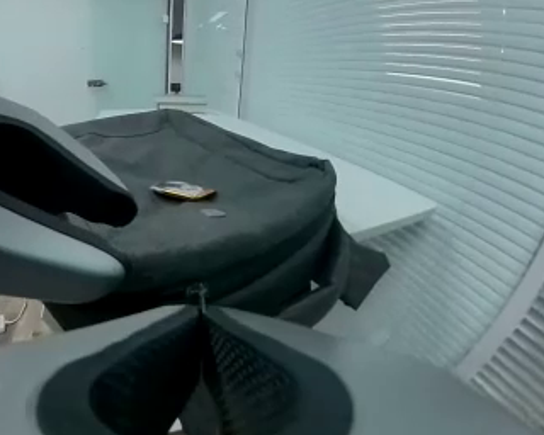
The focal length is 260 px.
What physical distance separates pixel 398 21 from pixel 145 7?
289.2 cm

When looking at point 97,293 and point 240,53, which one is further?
point 240,53

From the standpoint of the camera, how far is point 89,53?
6.330ft

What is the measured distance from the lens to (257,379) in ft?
0.24

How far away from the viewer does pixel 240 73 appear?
3.390 feet

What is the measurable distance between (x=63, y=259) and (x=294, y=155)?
29.8 cm

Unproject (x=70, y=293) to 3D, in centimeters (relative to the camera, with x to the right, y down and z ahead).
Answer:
(-7.2, 3.1, 7.6)

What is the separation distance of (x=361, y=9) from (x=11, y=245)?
759 mm

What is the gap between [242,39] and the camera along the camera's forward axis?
964 mm

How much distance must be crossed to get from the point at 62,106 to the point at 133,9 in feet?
4.50

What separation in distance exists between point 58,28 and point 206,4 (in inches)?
76.81

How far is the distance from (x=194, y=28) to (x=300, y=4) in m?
1.22

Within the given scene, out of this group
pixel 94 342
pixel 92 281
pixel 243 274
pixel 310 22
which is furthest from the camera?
pixel 310 22

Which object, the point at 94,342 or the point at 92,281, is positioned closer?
the point at 94,342

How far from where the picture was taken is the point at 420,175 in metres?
0.52

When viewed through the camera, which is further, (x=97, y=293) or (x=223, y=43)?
(x=223, y=43)

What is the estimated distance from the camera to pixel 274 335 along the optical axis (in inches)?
3.25

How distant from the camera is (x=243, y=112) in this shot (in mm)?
1081

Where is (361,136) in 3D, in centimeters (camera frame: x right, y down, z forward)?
(22.7, -19.4, 62.6)

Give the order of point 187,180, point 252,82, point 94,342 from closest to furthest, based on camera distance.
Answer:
1. point 94,342
2. point 187,180
3. point 252,82

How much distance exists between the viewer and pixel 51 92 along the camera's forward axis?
190.4 cm

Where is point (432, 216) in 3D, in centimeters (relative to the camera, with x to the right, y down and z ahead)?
(33.0, 0.5, 51.4)

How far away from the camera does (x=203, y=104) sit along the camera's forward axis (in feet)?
3.60
